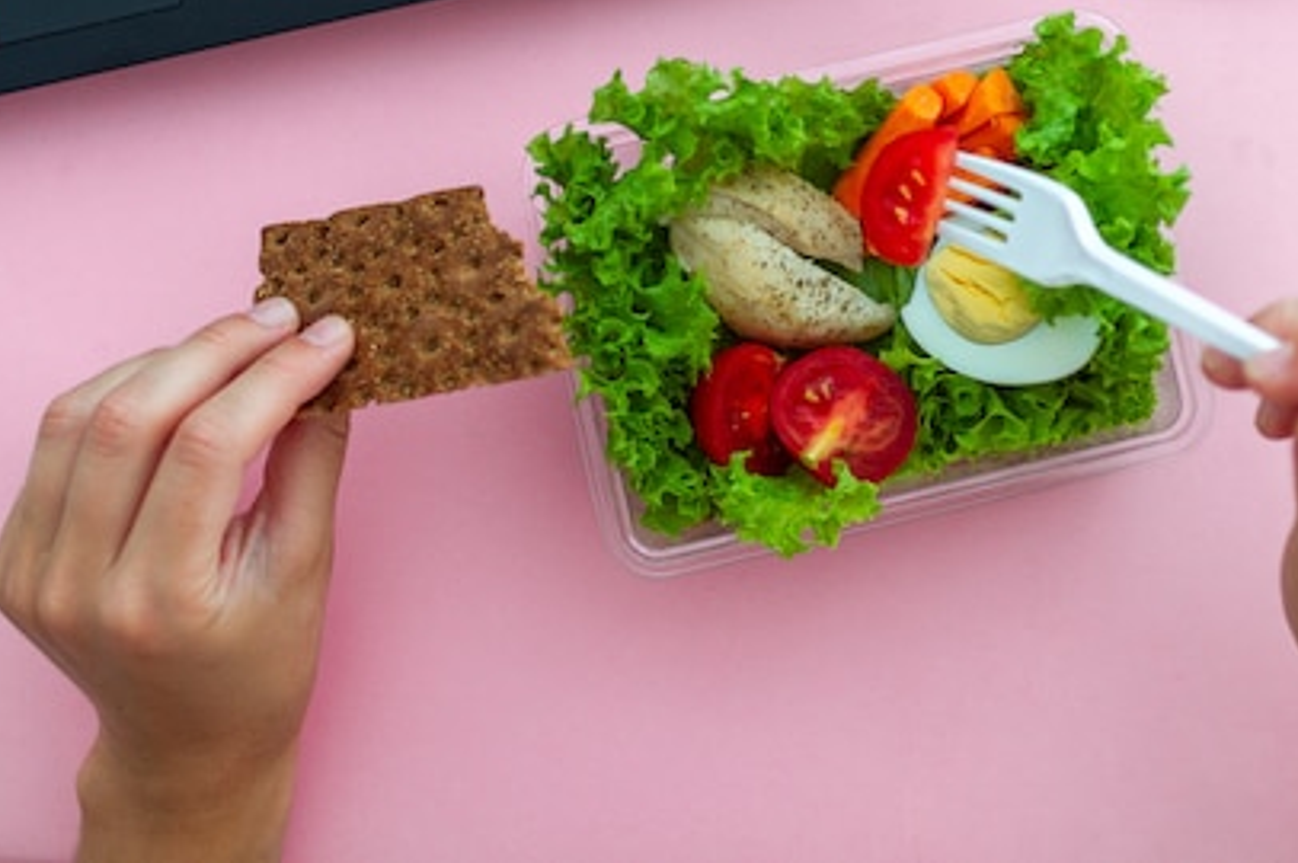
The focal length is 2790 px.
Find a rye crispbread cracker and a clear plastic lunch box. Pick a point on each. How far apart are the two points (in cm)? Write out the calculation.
Rye crispbread cracker: at (417, 298), depth ~ 69.4 cm
Clear plastic lunch box: at (896, 487), depth ~ 75.5 cm
Gap across the image ~ 13.0 cm
Depth gap = 75.5 - 69.4 = 6.1 cm
Straight-line distance = sqrt(gap across the image**2 + depth gap**2) = sqrt(13.0**2 + 6.1**2) = 14.4 cm
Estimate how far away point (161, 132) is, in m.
0.78
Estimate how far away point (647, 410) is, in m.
0.72
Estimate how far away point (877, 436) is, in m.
0.72
